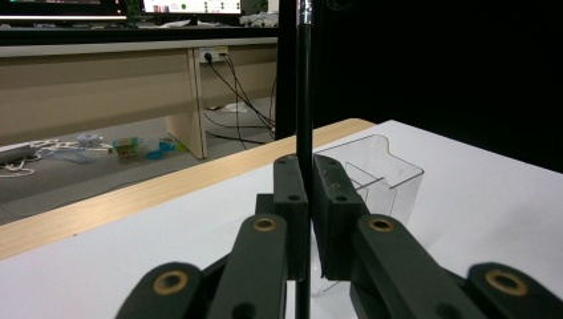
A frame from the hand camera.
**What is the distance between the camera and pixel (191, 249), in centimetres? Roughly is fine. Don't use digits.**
Twenty-eight centimetres.

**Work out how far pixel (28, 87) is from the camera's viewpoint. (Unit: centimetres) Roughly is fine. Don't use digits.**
One hundred eighteen centimetres.

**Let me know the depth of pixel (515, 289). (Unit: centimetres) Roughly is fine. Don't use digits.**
Five centimetres.

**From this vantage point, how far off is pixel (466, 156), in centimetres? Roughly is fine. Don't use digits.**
Fifty centimetres.

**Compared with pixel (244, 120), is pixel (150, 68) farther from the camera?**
No.

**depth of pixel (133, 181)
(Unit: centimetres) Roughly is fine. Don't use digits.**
One hundred sixty-one centimetres.

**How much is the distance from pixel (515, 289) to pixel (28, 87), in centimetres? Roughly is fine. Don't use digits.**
One hundred fifty-nine centimetres.

